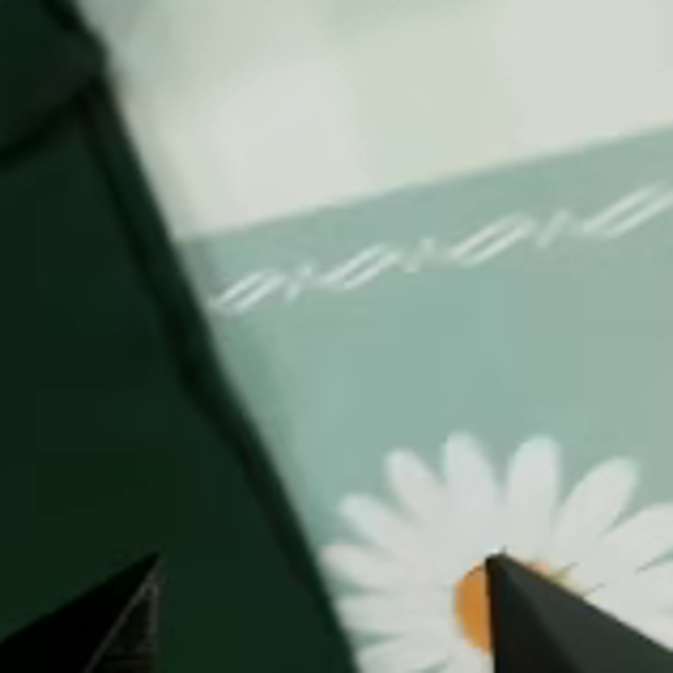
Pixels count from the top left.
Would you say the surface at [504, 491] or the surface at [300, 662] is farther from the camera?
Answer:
surface at [300, 662]
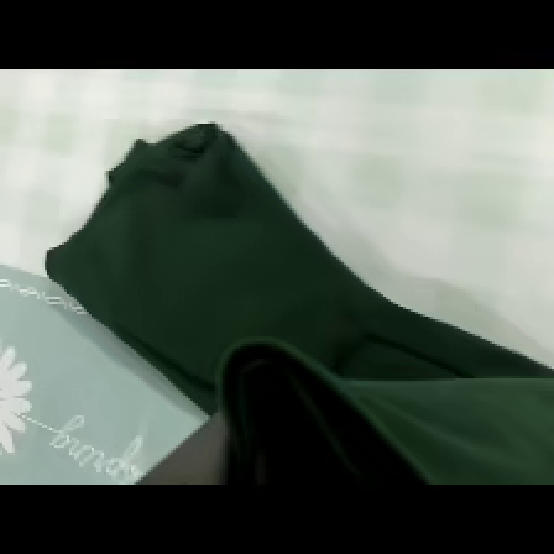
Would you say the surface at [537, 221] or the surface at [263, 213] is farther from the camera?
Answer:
surface at [263, 213]
